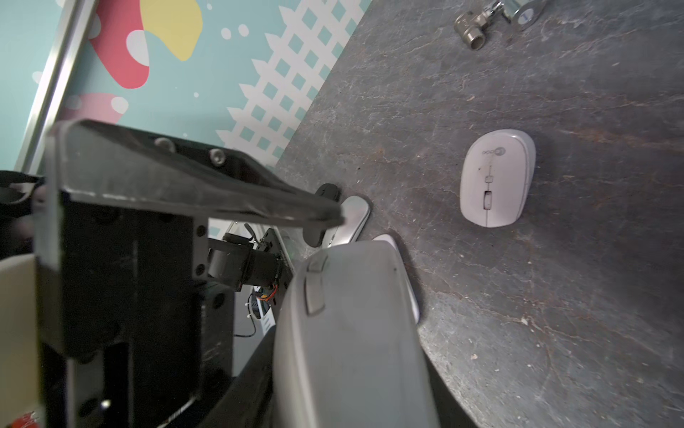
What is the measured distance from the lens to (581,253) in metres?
0.196

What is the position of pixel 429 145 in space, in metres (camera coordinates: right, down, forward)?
(0.127, -0.078, 0.329)

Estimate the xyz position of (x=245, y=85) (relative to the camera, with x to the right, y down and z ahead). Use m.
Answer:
(-0.217, -0.271, 0.573)

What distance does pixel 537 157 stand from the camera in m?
0.238

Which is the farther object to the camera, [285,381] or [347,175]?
[347,175]

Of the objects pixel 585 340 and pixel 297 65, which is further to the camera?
pixel 297 65

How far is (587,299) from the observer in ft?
0.612

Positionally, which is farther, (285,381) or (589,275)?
(589,275)

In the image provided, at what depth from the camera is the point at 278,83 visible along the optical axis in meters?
0.602

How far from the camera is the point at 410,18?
0.435 meters

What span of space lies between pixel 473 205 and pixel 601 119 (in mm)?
122

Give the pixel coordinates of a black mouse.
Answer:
[325,190]

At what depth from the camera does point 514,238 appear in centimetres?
23.2

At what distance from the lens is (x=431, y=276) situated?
275 mm

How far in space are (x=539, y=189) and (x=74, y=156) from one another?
0.314 meters

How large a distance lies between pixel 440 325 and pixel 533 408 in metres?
0.085

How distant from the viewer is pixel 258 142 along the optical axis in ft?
2.134

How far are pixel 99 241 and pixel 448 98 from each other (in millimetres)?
373
